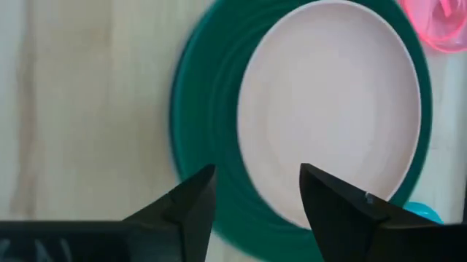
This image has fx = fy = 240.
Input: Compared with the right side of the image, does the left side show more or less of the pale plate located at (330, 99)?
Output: Less.
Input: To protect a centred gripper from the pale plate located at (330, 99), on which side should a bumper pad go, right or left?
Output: Right.
